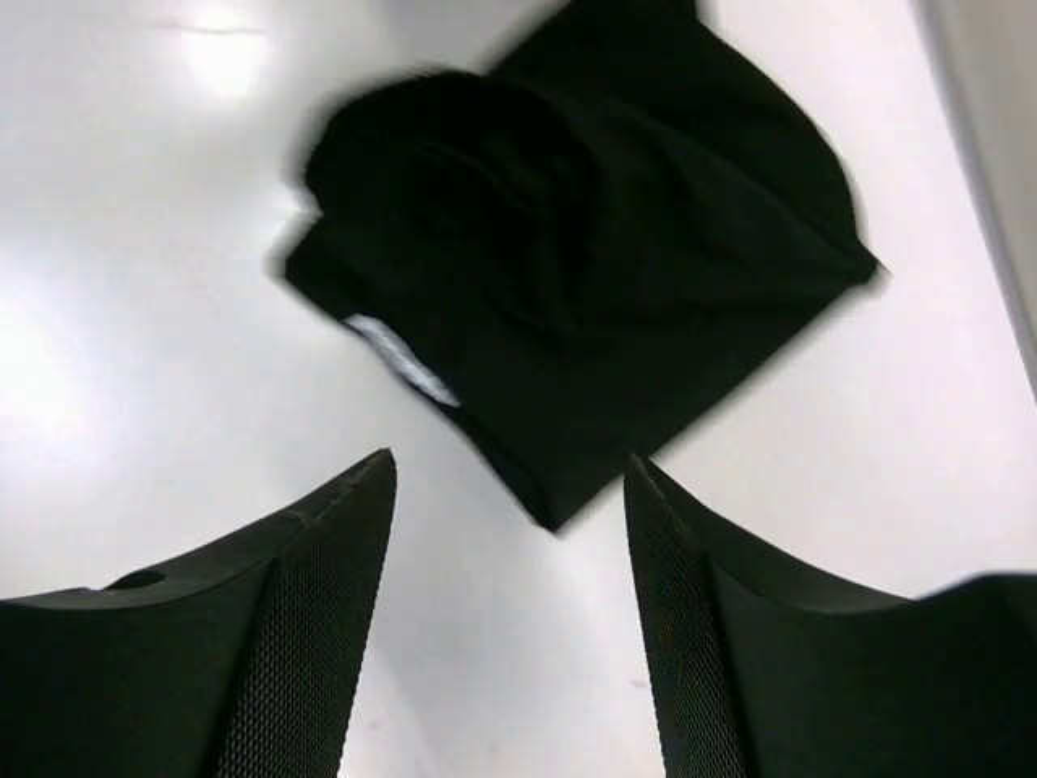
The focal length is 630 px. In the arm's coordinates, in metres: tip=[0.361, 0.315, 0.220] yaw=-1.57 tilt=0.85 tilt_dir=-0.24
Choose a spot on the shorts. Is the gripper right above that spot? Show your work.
Shorts: pixel (601, 245)
Where the gripper would land: (426, 407)
Error right in the picture ≈ 0.087 m
Error up in the picture ≈ 0.087 m
Picture right, in the arm's axes = (cos(yaw), sin(yaw)) = (cos(-1.57), sin(-1.57)) = (0.001, -1.000)
Picture up, in the arm's axes = (-sin(yaw), cos(yaw)) = (1.000, 0.001)
Move = error right · picture right + error up · picture up = 0.087 · (0.001, -1.000) + 0.087 · (1.000, 0.001) = (0.087, -0.087) m
New position = tip + move = (0.361, 0.315) + (0.087, -0.087) = (0.448, 0.228) m
Length of the move = √(0.087² + (-0.087)²) = 0.123 m
Lined up (within 0.02 m)? 0.123 ≥ 0.02, so no
